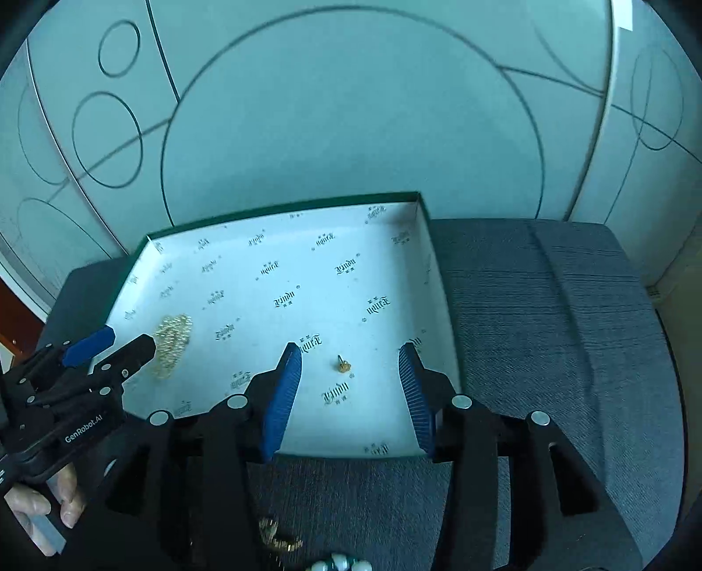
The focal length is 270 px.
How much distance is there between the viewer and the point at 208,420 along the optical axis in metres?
0.065

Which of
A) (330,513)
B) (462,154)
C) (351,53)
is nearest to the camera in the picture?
(330,513)

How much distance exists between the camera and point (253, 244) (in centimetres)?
27.2

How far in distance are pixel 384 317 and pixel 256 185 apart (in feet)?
0.697

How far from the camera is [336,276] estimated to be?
0.231m

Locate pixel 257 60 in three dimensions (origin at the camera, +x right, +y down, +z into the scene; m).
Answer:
(-0.086, -0.205, 0.173)

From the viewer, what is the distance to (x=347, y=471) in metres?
0.140

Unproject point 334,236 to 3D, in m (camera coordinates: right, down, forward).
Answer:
(-0.016, -0.048, 0.260)

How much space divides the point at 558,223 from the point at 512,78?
168 mm

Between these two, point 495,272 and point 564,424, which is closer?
point 564,424

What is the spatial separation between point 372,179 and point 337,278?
0.408 ft

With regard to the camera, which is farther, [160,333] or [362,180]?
[362,180]

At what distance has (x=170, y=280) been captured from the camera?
0.260 meters

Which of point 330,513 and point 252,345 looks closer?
point 330,513

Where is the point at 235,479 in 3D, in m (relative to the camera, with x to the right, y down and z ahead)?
(-0.027, 0.045, 0.047)

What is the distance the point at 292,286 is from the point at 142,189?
0.932 ft

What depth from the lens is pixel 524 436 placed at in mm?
61

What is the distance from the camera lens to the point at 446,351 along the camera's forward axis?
16.2cm

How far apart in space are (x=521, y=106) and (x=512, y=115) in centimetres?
1.6

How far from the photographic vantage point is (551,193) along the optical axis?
0.866 ft

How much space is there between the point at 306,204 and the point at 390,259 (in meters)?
0.099

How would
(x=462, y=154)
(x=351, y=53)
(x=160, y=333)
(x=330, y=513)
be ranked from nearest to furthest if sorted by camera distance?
(x=330, y=513) < (x=351, y=53) < (x=160, y=333) < (x=462, y=154)

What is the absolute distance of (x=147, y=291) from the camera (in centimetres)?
25.6
